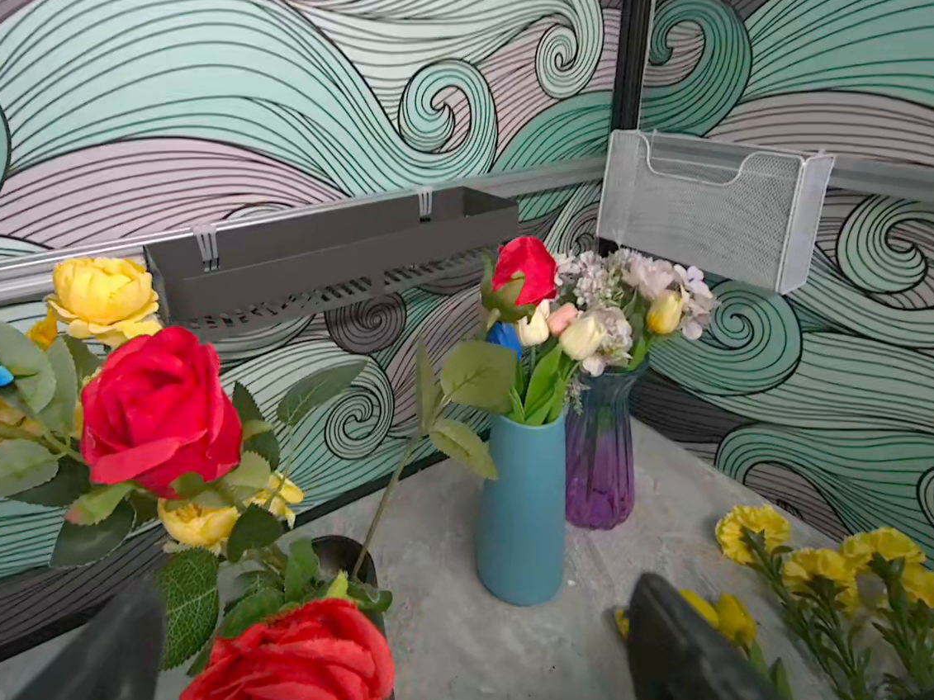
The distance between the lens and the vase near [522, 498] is 58 cm.
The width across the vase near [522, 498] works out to 9 cm.
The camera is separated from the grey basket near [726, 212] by 70 cm.
